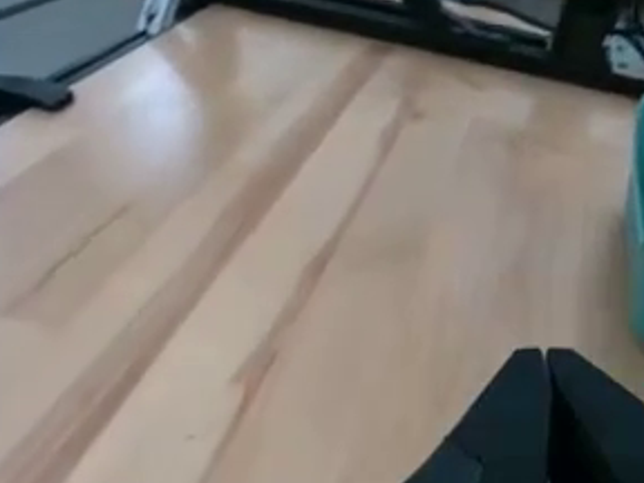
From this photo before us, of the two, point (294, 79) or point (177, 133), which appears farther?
point (294, 79)

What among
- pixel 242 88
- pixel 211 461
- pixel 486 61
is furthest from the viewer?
pixel 486 61

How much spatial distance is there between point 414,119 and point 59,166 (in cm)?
25.1

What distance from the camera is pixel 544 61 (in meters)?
0.664

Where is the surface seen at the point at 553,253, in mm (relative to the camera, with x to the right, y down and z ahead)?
(141, 7, 422)

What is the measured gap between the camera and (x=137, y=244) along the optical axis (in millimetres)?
403

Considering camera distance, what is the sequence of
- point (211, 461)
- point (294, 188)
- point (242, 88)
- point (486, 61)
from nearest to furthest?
point (211, 461), point (294, 188), point (242, 88), point (486, 61)

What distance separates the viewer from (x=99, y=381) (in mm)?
323

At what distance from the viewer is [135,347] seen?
1.114 ft

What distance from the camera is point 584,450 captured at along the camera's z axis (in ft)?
0.241

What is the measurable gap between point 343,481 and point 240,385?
66 millimetres

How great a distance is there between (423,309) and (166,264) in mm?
133

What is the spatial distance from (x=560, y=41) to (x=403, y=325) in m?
0.416

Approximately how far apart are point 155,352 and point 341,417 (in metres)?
0.088

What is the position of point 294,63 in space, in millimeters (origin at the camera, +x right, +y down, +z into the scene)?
(-20, -152, 637)

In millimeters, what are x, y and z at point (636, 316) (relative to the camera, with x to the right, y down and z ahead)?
(162, 39, 350)

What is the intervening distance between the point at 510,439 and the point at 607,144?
0.542 m

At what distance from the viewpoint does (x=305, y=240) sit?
16.41 inches

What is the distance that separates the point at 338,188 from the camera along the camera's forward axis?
1.531 ft

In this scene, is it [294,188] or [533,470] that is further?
[294,188]

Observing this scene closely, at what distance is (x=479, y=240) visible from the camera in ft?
1.407

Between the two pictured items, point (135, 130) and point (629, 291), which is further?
point (135, 130)

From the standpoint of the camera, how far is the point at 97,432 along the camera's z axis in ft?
0.985
